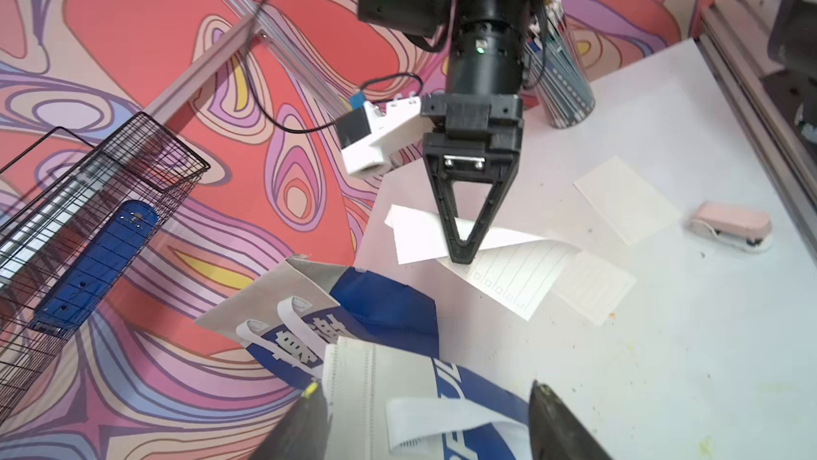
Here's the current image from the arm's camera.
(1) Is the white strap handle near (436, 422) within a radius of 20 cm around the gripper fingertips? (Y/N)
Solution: Y.
